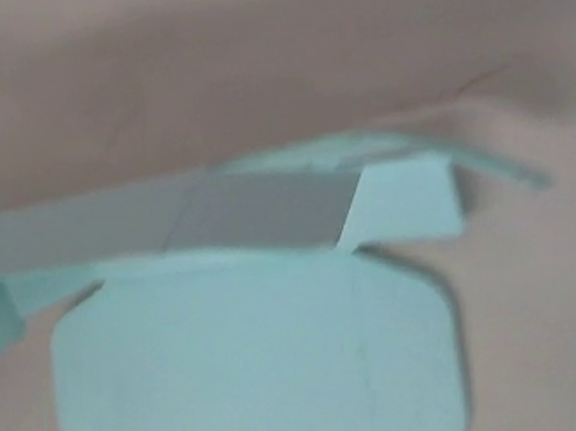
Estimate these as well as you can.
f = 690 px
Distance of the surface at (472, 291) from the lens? approx. 28.7 cm
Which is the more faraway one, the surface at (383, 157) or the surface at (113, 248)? the surface at (383, 157)
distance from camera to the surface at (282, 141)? approx. 32.8 cm
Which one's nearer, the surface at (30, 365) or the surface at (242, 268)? the surface at (242, 268)
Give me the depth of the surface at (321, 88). approx. 32.2 cm
